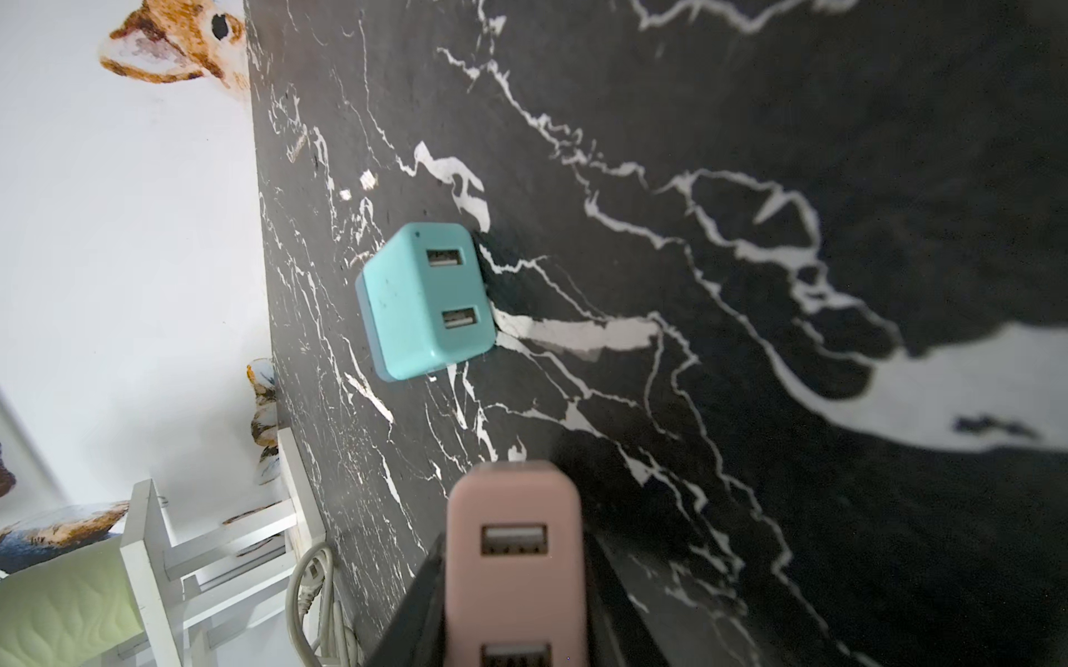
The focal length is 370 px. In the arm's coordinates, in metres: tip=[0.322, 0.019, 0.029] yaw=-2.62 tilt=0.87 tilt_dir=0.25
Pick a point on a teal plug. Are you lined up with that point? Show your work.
Teal plug: pixel (420, 290)
Spot straight below the gripper: (579, 509)
Offset right in the image ≈ -0.042 m
Offset up in the image ≈ 0.058 m
Image right, in the arm's axes = (cos(yaw), sin(yaw)) = (cos(-2.62), sin(-2.62)) = (-0.867, -0.498)
Image up, in the arm's axes = (-sin(yaw), cos(yaw)) = (0.498, -0.867)
Move = offset right × image right + offset up × image up = -0.042 × (-0.867, -0.498) + 0.058 × (0.498, -0.867) = (0.065, -0.029) m
Target = tip + move = (0.322, 0.019) + (0.065, -0.029) = (0.387, -0.010) m
Length of the move = √(0.065² + (-0.029)²) = 0.071 m
Lined up (within 0.02 m)? 0.071 ≥ 0.02, so no
